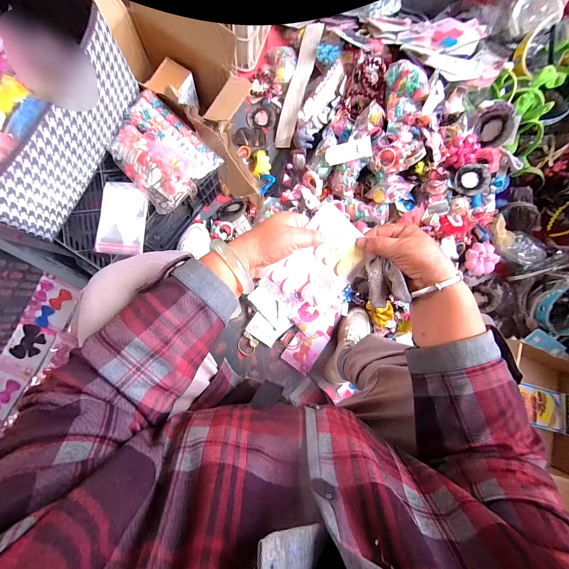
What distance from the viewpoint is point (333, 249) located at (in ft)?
1.077

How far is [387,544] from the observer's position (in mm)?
161

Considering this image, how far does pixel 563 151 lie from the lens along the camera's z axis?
80.8cm

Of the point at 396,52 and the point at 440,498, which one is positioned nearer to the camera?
the point at 440,498

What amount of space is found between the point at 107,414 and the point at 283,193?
694mm

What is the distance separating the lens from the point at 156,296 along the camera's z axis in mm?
254

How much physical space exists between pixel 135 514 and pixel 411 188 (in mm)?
904

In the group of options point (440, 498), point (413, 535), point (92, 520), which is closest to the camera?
point (92, 520)

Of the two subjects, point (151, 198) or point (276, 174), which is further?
point (276, 174)

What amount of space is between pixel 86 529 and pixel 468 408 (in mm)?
328

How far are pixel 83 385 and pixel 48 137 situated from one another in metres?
0.446

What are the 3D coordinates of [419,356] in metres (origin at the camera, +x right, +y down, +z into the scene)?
(0.170, 0.090, 0.313)

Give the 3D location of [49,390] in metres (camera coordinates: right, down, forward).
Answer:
(-0.194, 0.088, 0.206)

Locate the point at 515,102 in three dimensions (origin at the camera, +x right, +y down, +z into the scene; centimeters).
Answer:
(66.1, -52.0, 71.3)

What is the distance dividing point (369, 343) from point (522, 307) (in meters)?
0.581

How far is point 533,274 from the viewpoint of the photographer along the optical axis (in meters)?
0.796

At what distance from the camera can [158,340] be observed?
240 millimetres

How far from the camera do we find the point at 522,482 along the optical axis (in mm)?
224

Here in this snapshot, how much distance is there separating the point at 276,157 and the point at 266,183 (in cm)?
11.3

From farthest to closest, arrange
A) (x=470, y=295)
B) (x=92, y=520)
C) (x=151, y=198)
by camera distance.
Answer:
1. (x=151, y=198)
2. (x=470, y=295)
3. (x=92, y=520)

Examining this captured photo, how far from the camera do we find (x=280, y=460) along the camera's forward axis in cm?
22.2

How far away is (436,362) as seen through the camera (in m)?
0.292

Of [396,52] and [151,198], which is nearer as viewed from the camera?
[151,198]
